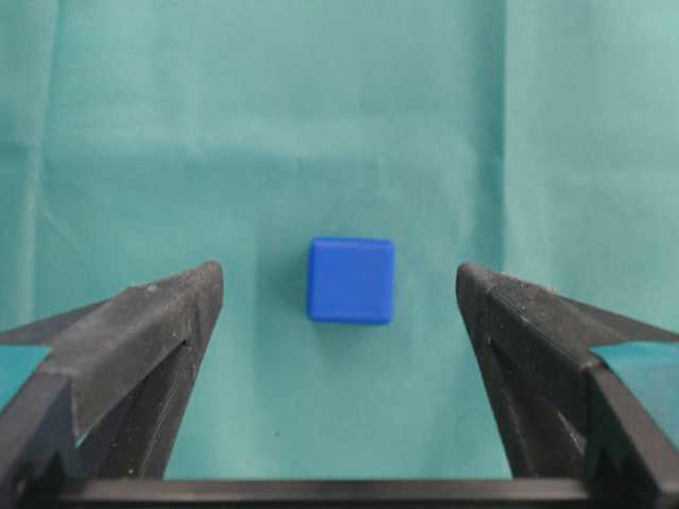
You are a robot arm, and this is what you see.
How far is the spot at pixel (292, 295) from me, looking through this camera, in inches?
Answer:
13.6
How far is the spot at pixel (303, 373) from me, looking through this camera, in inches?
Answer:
13.5
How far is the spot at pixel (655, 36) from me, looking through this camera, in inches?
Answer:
14.2
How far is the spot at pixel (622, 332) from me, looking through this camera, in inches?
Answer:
4.3
